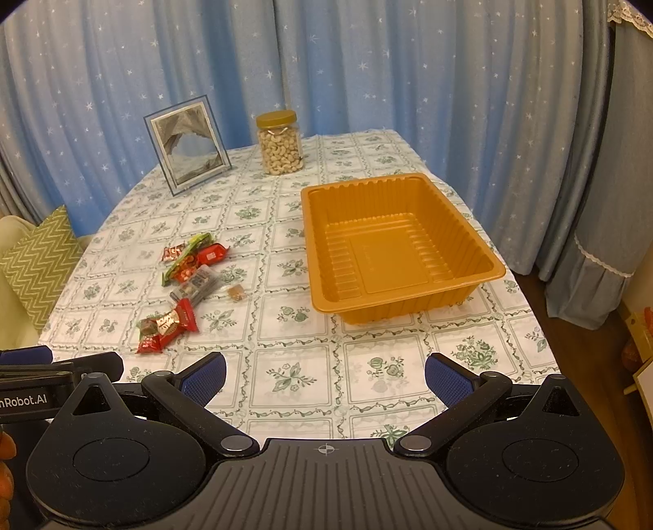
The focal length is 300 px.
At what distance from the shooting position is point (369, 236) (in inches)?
18.34

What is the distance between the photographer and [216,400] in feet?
0.96

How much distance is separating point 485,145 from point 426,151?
22.2 centimetres

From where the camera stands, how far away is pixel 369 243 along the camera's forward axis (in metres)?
0.46

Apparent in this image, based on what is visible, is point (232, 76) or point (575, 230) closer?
point (232, 76)

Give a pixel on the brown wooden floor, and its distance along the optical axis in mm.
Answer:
(531, 294), 1260 mm

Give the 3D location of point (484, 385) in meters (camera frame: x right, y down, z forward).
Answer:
(0.045, 0.030, 0.075)

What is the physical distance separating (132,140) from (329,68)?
2.361 ft

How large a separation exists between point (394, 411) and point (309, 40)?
0.96 meters

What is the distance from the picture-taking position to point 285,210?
0.55m

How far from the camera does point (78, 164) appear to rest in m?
0.88

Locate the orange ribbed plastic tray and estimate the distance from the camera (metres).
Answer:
(394, 245), 0.447 metres

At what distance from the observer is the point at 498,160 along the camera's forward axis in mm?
1009

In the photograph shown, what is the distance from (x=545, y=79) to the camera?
72.8 centimetres

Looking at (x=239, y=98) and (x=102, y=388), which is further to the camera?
(x=239, y=98)

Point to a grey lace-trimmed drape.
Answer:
(592, 245)

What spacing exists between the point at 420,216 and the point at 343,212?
5.05 inches

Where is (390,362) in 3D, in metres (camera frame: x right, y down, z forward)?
(0.069, 0.084, 0.309)

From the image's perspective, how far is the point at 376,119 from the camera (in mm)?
853

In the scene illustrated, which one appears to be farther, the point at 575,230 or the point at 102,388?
the point at 575,230
